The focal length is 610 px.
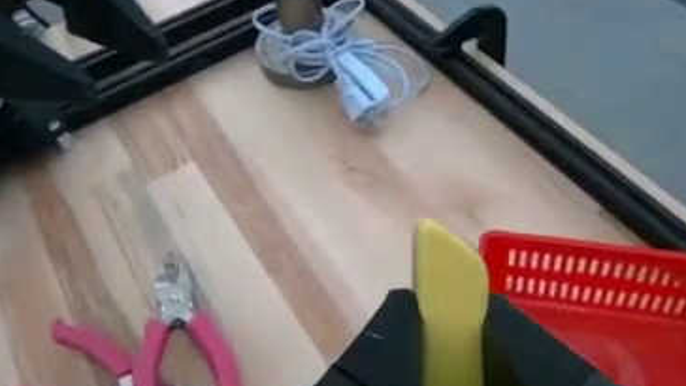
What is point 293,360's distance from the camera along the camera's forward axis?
397mm

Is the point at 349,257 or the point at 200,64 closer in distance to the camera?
the point at 349,257

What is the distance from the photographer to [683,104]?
64.32 inches

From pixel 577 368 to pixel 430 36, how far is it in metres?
0.519

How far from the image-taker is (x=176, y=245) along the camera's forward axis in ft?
1.553

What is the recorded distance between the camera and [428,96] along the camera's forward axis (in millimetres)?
536

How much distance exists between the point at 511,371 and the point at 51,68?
0.749ft

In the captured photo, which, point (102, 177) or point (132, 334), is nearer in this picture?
point (132, 334)

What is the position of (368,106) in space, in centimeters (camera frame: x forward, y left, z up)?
(50.5, -2.2, 7.1)

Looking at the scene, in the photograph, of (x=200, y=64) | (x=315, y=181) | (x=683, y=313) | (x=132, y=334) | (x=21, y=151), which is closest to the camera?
(x=683, y=313)

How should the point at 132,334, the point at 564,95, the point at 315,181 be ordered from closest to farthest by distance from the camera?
the point at 132,334
the point at 315,181
the point at 564,95

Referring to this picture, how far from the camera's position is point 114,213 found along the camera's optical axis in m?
0.504

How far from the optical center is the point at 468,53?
1.771 ft

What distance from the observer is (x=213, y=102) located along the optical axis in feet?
1.885

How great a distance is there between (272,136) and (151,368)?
224 mm

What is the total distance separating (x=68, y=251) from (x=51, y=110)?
0.141 metres

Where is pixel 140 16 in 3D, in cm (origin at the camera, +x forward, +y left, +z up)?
(27.6, 8.8, 7.7)

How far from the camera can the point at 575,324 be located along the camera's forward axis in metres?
0.379

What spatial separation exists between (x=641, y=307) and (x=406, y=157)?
0.212 m

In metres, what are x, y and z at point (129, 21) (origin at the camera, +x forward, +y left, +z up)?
(0.275, 0.092, 0.074)

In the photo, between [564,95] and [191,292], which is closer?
[191,292]

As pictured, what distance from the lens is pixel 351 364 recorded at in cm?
7.6

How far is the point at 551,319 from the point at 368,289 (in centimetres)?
12.4
